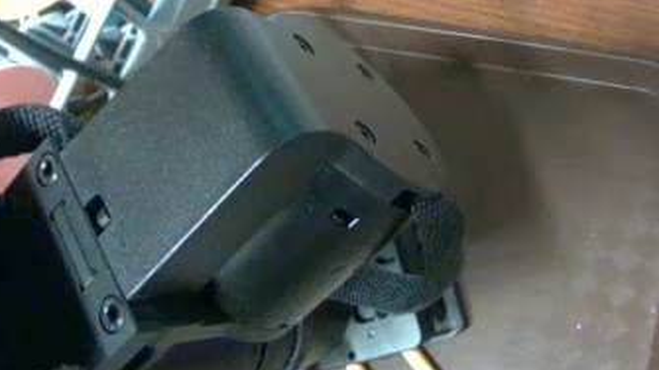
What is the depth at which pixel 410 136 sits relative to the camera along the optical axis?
0.155 m

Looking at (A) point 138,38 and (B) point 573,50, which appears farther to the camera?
(A) point 138,38

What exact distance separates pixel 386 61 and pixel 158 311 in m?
0.285

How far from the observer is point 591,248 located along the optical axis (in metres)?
0.314

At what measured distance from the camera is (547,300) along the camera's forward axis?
0.315 metres

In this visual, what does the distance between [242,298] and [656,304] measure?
24.0cm

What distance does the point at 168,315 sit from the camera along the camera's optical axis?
0.129 m

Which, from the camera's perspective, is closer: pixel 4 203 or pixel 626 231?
pixel 4 203

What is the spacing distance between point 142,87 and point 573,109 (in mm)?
271

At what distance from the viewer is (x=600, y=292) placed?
0.307 meters

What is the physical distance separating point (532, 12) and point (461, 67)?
0.174 feet

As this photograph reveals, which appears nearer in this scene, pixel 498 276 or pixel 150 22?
pixel 498 276

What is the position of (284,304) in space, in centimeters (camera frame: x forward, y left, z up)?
(14.1, 0.9, -2.6)

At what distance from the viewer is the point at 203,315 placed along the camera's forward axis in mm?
136

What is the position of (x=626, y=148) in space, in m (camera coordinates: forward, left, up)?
(0.322, -0.157, 0.019)

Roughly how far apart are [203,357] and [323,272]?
4.2 centimetres

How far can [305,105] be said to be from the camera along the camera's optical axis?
0.384ft

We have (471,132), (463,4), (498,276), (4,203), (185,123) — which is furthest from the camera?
(463,4)

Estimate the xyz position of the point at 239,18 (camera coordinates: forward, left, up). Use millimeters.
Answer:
(125, 17, 32)

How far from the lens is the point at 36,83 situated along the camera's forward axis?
0.358 metres

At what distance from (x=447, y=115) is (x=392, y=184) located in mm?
244

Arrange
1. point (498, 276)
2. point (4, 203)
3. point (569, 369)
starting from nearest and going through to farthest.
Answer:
point (4, 203)
point (569, 369)
point (498, 276)

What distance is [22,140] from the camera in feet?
0.548
